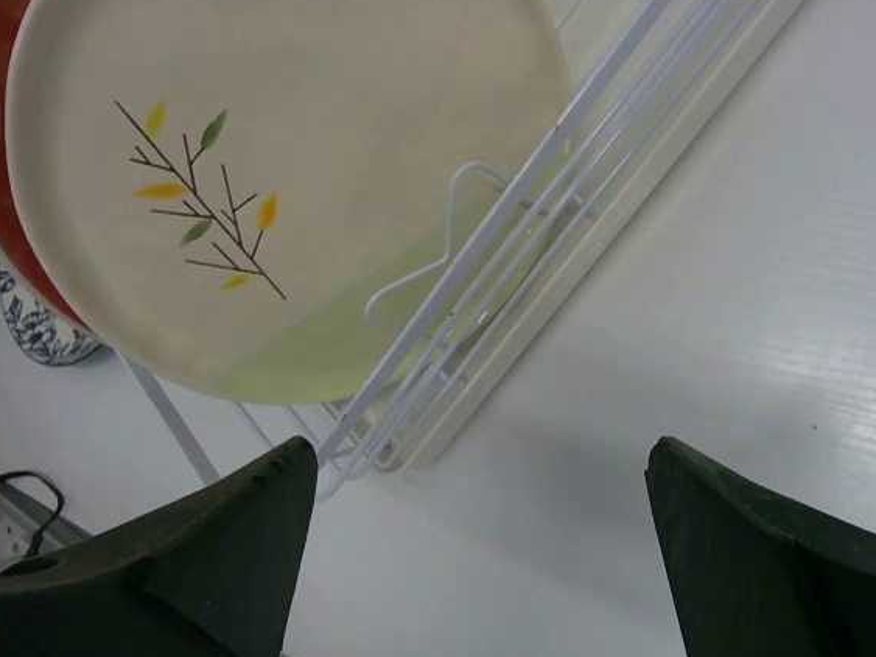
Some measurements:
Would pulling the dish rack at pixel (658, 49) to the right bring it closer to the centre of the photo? No
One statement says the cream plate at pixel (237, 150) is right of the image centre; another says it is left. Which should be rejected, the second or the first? The first
